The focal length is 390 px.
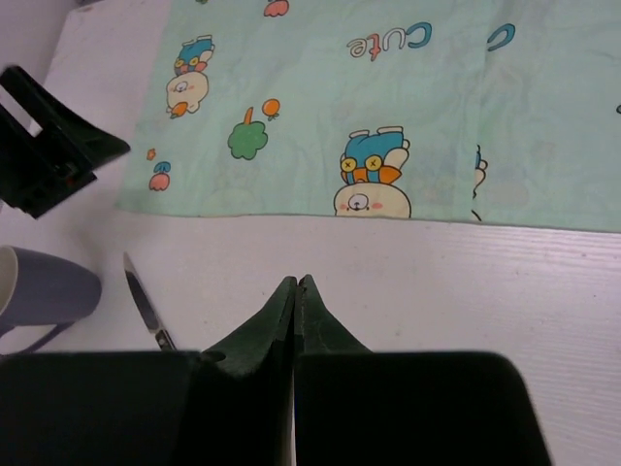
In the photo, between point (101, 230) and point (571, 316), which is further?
point (101, 230)

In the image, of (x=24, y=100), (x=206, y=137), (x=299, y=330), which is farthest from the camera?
(x=206, y=137)

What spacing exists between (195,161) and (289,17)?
0.657 ft

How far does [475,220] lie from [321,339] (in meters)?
0.255

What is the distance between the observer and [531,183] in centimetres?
29.3

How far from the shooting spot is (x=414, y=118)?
0.345 metres

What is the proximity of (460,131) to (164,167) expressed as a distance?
0.341 m

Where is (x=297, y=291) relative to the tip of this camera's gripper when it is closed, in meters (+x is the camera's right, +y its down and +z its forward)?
(0.000, -0.001, -0.023)

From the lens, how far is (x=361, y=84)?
37.9 cm

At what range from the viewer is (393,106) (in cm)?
35.8

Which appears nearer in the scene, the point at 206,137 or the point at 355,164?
the point at 355,164

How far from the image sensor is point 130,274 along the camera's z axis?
0.450 metres

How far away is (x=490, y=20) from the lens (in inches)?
13.32

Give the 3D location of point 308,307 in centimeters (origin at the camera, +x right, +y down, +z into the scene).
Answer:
(-0.1, 2.0, 10.8)

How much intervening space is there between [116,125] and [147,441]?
59.5 cm

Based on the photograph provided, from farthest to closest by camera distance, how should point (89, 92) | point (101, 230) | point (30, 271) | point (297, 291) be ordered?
point (89, 92) > point (101, 230) > point (30, 271) > point (297, 291)

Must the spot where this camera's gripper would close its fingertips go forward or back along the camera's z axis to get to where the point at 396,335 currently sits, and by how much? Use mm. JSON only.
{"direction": "forward", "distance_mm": 159}

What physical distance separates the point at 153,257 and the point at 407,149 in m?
0.304

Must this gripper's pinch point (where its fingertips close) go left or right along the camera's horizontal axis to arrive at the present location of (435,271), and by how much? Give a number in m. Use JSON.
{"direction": "right", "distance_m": 0.104}

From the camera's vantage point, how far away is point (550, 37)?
0.313 m

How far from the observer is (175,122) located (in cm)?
48.3

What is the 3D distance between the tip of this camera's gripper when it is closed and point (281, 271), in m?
0.220

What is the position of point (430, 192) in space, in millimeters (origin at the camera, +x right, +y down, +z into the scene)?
(100, -37, 324)

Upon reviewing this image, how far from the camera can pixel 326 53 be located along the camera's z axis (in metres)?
0.407

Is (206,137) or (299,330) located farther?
(206,137)

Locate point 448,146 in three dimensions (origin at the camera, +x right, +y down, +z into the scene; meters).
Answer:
(0.116, -0.077, 0.326)

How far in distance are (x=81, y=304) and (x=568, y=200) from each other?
0.496 m
